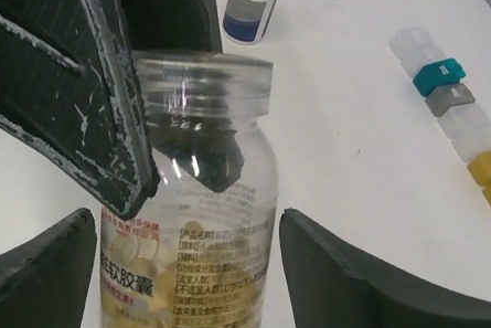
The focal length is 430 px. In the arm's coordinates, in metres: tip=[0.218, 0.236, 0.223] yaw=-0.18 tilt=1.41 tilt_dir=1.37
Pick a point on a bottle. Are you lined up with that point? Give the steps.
Bottle: pixel (191, 275)
Spot straight below the gripper: (188, 218)
Error right in the image ≈ -0.002 m
Error up in the image ≈ -0.029 m
Image right, in the arm's axes = (cos(yaw), sin(yaw)) = (cos(-0.18), sin(-0.18)) = (0.984, -0.179)
Image up, in the arm's axes = (-sin(yaw), cos(yaw)) = (0.179, 0.984)
Move = error right × image right + error up × image up = -0.002 × (0.984, -0.179) + (-0.029) × (0.179, 0.984) = (-0.007, -0.028) m
Goal = tip + move = (0.218, 0.236) + (-0.007, -0.028) = (0.211, 0.208) m
Length of the move = √((-0.007)² + (-0.028)²) = 0.029 m
Lined up (within 0.02 m)? 0.029 ≥ 0.02, so no
